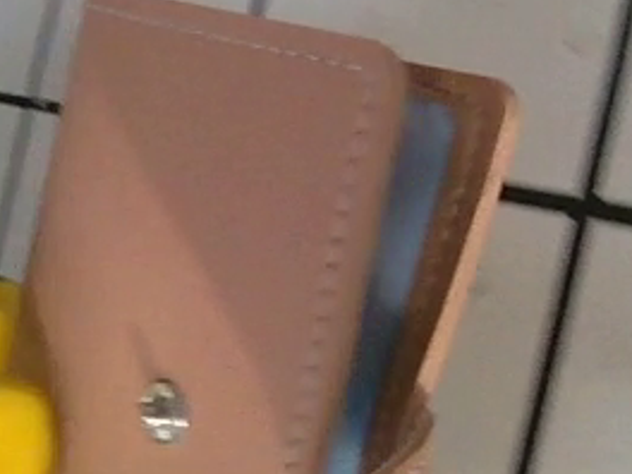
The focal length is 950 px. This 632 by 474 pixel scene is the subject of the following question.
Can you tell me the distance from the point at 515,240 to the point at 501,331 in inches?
0.67

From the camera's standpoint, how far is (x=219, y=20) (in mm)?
117

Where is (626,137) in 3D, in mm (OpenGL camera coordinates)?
(54, 17, -163)

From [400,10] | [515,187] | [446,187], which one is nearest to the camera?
[446,187]

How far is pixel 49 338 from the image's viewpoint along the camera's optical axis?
143mm

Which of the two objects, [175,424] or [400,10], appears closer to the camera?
[175,424]

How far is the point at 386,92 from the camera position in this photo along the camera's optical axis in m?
0.100

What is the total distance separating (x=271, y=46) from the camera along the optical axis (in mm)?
110

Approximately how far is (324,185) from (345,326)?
0.016 meters

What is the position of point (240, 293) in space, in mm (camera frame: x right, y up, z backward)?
(-9, -7, -113)

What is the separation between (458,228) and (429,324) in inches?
0.48

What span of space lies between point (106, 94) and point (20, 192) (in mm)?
179

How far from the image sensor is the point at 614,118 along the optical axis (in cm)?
16.4

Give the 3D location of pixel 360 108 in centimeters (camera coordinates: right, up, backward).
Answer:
(0.5, 1.4, -10.2)

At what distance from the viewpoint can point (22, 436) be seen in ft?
0.452

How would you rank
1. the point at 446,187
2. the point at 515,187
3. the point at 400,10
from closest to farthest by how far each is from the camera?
the point at 446,187
the point at 515,187
the point at 400,10

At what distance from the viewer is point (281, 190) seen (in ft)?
0.355

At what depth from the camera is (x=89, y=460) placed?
0.133 metres

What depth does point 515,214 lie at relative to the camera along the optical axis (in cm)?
17.5

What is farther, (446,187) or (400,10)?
(400,10)

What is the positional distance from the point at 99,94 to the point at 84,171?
11mm

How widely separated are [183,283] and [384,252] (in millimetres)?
27
